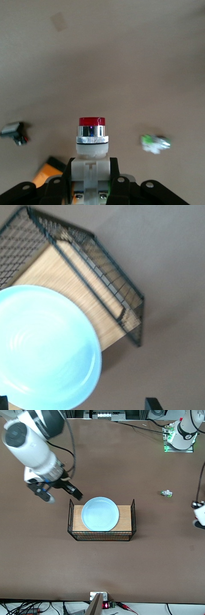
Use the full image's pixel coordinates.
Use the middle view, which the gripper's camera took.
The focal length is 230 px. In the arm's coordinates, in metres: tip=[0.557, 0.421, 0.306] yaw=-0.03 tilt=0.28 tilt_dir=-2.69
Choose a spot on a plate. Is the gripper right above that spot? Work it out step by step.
Plate: at (36, 348)
Where the gripper would land: (112, 338)
Error right in the picture ≈ -0.100 m
Error up in the picture ≈ -0.016 m
Picture right, in the arm's axes = (cos(yaw), sin(yaw)) = (cos(-0.03), sin(-0.03)) = (1.000, -0.030)
Picture up, in the arm's axes = (-sin(yaw), cos(yaw)) = (0.030, 1.000)
Move = error right · picture right + error up · picture up = -0.100 · (1.000, -0.030) + (-0.016) · (0.030, 1.000) = (-0.100, -0.013) m
Goal = tip + move = (0.557, 0.421) + (-0.100, -0.013) = (0.457, 0.408) m
Length of the move = √((-0.100)² + (-0.013)²) = 0.101 m
Lined up (within 0.02 m)? 0.101 ≥ 0.02, so no
